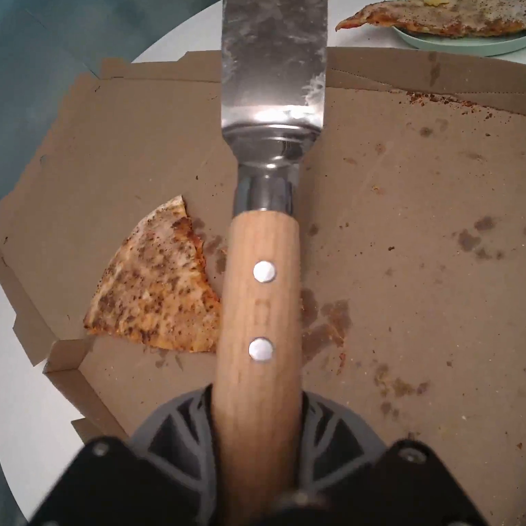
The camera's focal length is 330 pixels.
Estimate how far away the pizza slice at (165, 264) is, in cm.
35.6
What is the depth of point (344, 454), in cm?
8.8
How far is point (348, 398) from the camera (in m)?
0.224
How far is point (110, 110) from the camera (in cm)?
55.4
